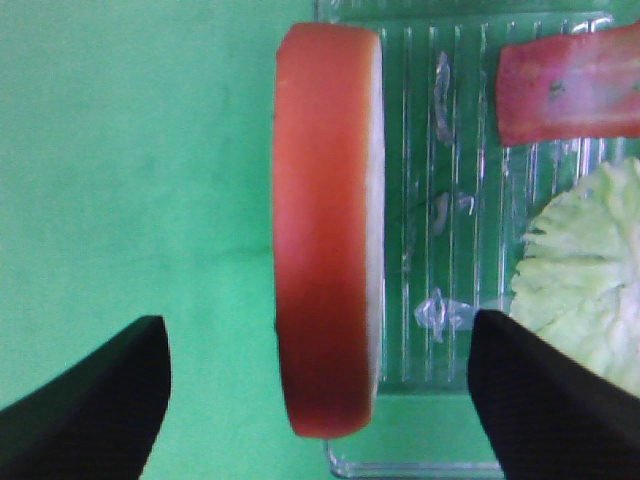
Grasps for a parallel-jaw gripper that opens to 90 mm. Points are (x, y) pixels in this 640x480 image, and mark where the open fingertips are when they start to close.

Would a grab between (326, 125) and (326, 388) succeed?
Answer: No

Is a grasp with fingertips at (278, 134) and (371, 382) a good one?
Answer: No

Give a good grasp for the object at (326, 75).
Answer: [[242, 225], [412, 226]]

